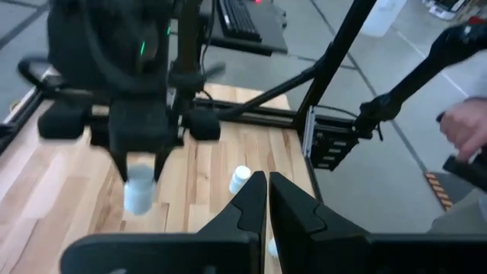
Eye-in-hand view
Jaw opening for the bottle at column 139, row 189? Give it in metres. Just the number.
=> 0.040
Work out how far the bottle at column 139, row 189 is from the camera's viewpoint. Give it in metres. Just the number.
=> 0.336
